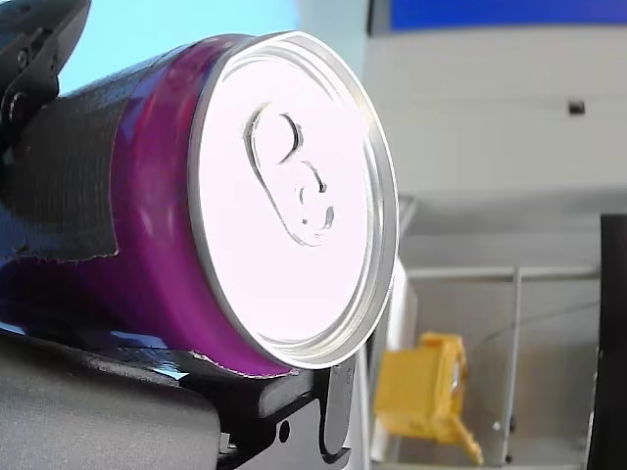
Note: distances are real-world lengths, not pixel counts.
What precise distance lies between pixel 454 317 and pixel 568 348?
36.0 cm

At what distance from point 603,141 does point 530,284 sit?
1.536ft

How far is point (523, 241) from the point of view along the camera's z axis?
2043 millimetres

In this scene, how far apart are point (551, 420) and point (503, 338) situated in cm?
29.0

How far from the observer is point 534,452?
1717mm

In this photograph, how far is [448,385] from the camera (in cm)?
157.8

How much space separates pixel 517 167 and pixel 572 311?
17.51 inches

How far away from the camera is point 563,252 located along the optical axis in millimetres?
1978

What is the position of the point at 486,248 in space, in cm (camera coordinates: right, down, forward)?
(60.6, 12.4, 208.3)

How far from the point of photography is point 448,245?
213.1 cm

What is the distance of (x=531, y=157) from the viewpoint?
1.902 metres

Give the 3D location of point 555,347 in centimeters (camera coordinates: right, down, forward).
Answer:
(76.0, 39.4, 182.8)

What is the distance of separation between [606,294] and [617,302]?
4.3 cm

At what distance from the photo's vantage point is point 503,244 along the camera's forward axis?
6.781 feet

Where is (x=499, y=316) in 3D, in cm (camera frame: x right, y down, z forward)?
(59.7, 30.6, 189.5)

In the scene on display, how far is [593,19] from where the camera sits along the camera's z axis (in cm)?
197.8

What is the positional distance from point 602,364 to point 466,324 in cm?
44.3

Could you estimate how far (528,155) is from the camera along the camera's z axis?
1.909 metres
